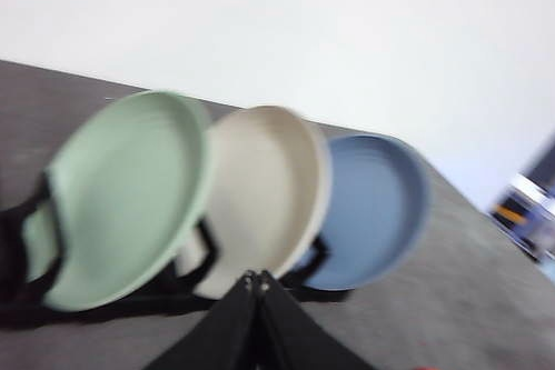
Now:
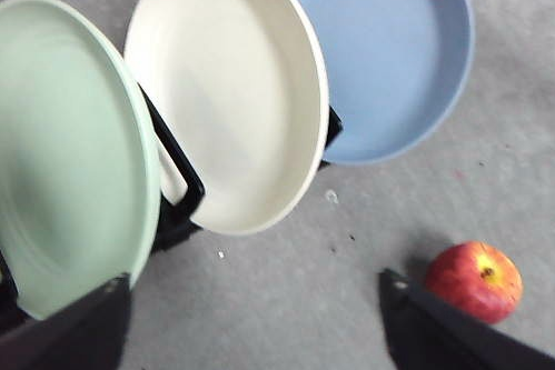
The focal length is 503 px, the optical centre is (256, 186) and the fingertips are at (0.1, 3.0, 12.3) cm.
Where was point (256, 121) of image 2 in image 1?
[268, 219]
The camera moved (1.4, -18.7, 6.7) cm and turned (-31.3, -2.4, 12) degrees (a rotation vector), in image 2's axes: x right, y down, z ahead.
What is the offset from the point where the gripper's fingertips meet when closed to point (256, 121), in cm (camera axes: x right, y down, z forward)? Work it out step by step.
Same point in image 1: (268, 219)
Lens distortion: small
With the camera's turn undone = (268, 219) rotated by (31.3, 2.4, -12) degrees = (268, -81)
Parallax in y = -81 - 121 = -202 px
Pixels from centre = -81 - 186 = -267 px
Depth = (focal length * move down - pixels from centre * move ahead) / parallax = (503 * (-18.7) - (-267) * 6.7) / (-202) = (-9406.1 - (-1788.9)) / (-202) = -7617.2 / (-202) = 37.7 cm
Right of the camera = (x - centre x) * depth / focal length = (256 - 256) * 37.7 / 503 = 0.0 cm
Down from the camera = (y - centre y) * depth / focal length = (121 - 186) * 37.7 / 503 = -4.9 cm
From the fingertips = (right, down, depth) - fingertips = (0.0, -4.9, 37.7) - (0.1, 3.0, 12.3) = (-0.1, -7.9, 25.4) cm
Would the fingertips close on that exact spot? no
